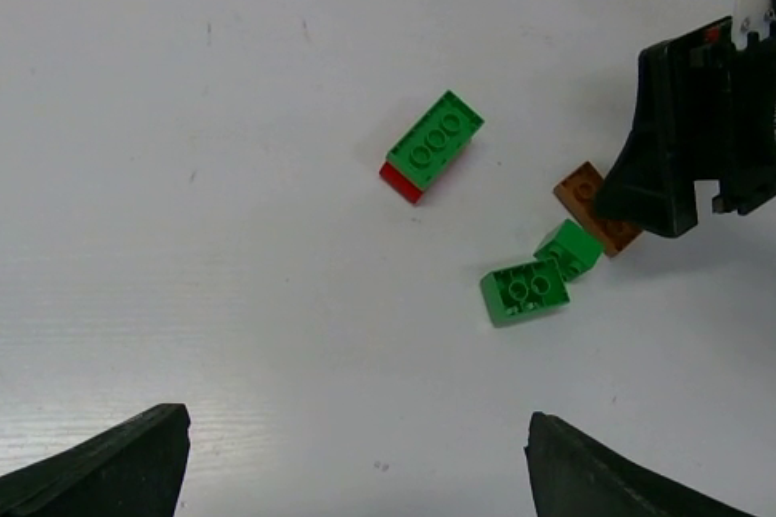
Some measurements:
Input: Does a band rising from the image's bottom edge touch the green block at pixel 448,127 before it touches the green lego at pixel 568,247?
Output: no
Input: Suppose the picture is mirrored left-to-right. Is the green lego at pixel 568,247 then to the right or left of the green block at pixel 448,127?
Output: left
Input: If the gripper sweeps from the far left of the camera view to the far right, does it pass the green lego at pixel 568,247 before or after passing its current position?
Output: after
